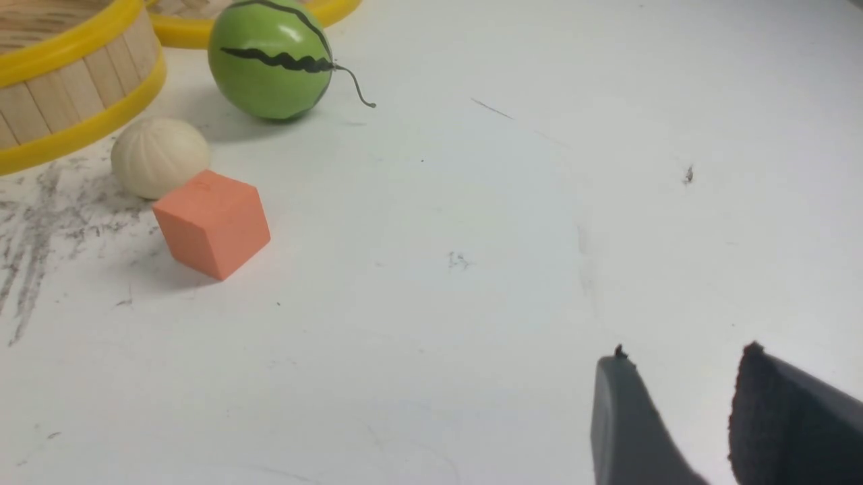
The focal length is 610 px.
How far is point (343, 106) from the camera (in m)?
0.42
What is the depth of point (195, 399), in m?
0.25
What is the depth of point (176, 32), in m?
0.48
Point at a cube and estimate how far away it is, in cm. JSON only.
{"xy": [211, 219], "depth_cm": 28.1}
